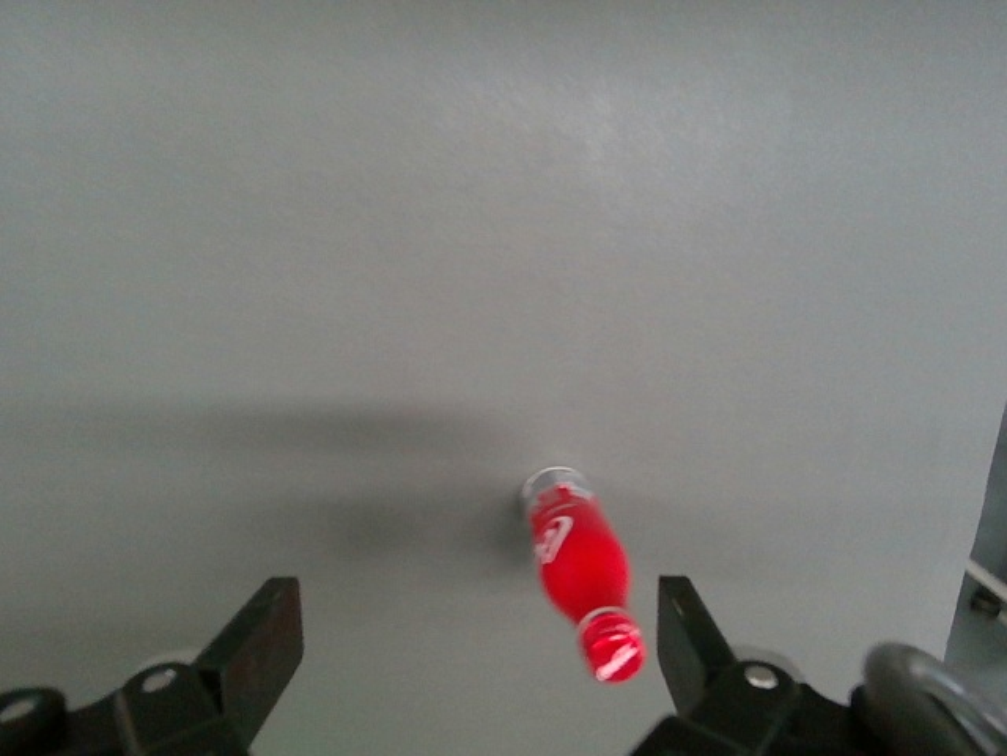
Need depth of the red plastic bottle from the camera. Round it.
12 inches

